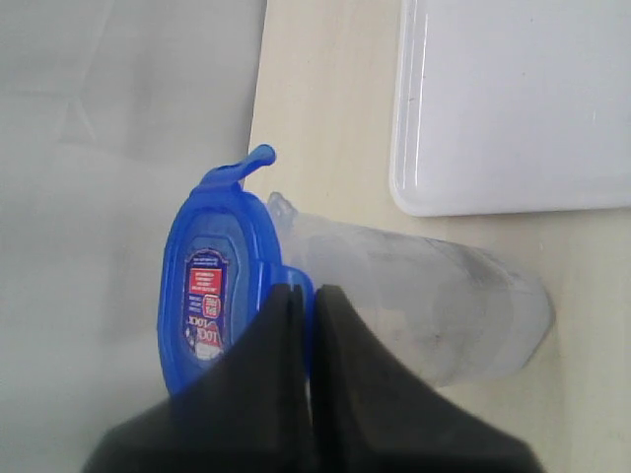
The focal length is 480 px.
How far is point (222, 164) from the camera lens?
1.753 feet

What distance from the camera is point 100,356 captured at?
46.7 cm

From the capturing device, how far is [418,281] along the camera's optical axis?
198mm

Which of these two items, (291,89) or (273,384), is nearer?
(273,384)

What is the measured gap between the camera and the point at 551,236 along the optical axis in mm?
254

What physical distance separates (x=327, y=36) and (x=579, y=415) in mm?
348

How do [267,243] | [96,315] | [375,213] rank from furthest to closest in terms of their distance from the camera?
[96,315], [375,213], [267,243]

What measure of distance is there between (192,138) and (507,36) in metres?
0.332

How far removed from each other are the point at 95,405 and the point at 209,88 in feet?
1.105

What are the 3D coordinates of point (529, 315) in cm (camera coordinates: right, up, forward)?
(10.6, -5.0, 24.0)

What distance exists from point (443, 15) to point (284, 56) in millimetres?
205

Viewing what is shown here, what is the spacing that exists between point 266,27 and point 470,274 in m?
0.410

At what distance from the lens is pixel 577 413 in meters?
0.234

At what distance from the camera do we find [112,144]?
47.2 centimetres

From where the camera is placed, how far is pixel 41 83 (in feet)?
1.442

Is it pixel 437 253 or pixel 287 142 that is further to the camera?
pixel 287 142

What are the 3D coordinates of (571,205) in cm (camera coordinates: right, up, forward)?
(12.8, 0.4, 24.2)

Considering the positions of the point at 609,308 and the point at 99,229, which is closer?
the point at 609,308

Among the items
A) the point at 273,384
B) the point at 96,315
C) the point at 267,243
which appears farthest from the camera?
the point at 96,315

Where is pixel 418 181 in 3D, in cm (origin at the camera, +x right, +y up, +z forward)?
(7.1, 2.2, 32.9)

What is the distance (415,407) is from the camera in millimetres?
65

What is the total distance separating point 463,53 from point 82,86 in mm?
343

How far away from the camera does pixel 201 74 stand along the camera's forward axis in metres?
0.520
